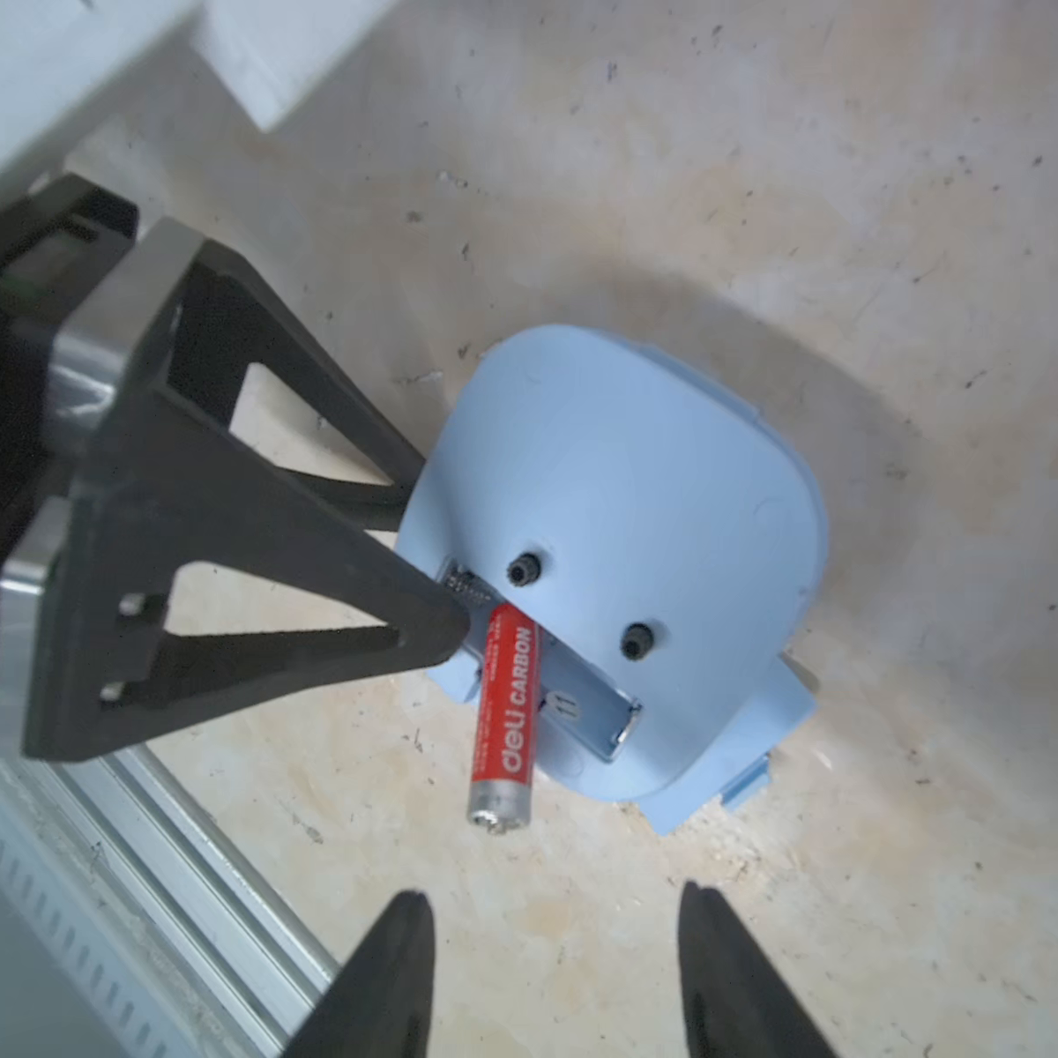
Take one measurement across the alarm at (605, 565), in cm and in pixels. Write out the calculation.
Physical size: about 9.0 cm
Edge pixels: (421, 473), (783, 654)
Size in pixels = sqrt((783 - 421)^2 + (654 - 473)^2) = 405 px
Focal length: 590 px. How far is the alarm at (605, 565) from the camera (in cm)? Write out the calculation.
Depth = focal length * physical size / size in pixels = 590 * 9.0 / 405 = 13.1 cm
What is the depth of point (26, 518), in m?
0.09
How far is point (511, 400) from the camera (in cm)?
13.2
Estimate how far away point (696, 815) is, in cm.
17.0
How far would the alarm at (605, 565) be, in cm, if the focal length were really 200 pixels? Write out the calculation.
Depth = focal length * physical size / size in pixels = 200 * 9.0 / 405 = 4.4 cm
